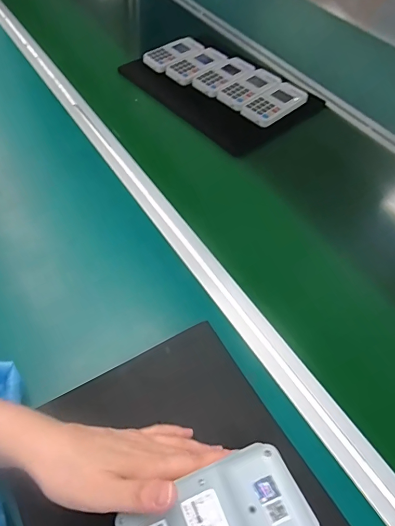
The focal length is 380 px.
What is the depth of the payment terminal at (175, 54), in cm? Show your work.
Opposite edges: (146, 65), (200, 43)
Physical span ≈ 12.3 cm
Span in the image = sqrt((200 - 146)^2 + (65 - 43)^2) = 58 px
Depth = focal length * physical span / span in the image = 380 * 12.3 / 58 = 80.6 cm
